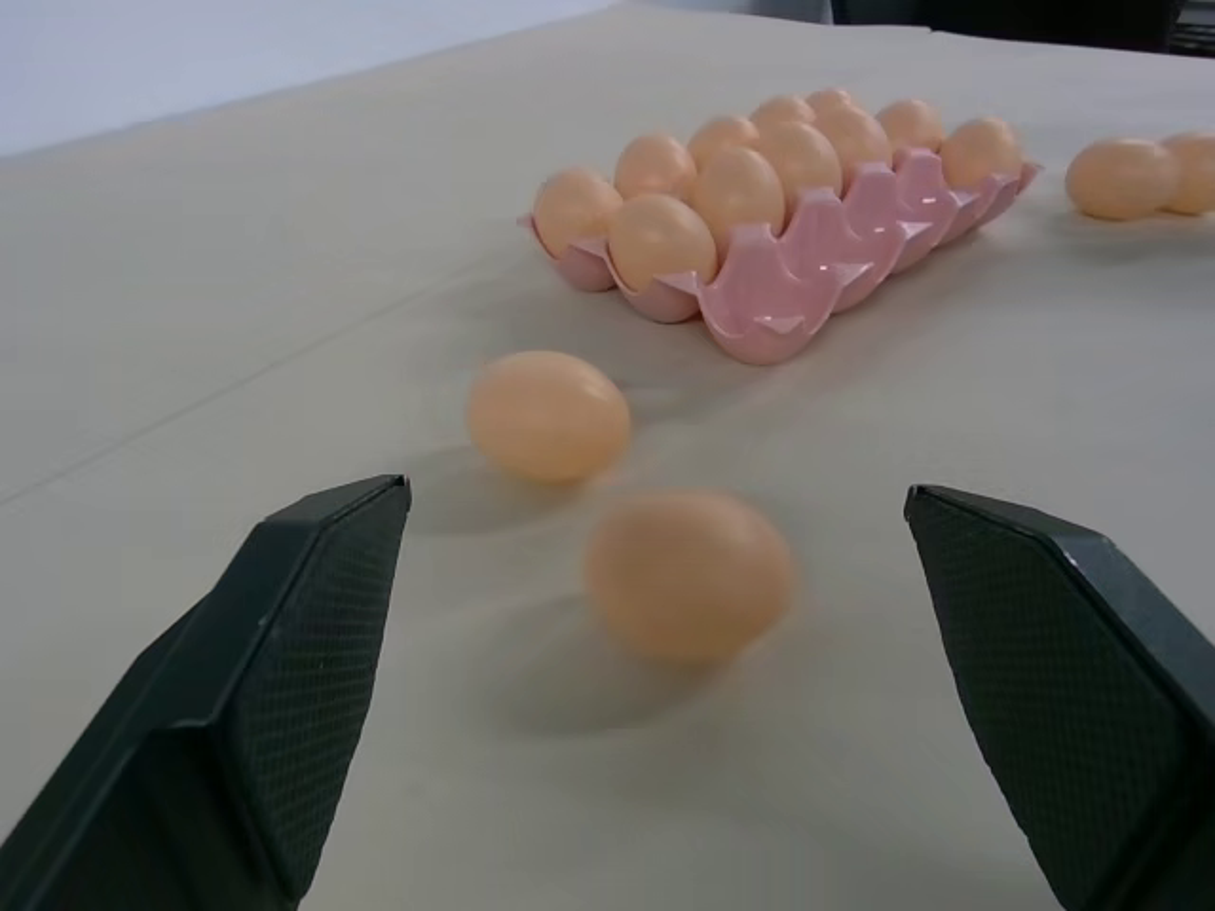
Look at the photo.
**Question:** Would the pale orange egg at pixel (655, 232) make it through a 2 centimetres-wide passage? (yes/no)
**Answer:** no

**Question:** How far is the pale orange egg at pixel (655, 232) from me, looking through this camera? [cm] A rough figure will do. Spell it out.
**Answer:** twenty-six centimetres

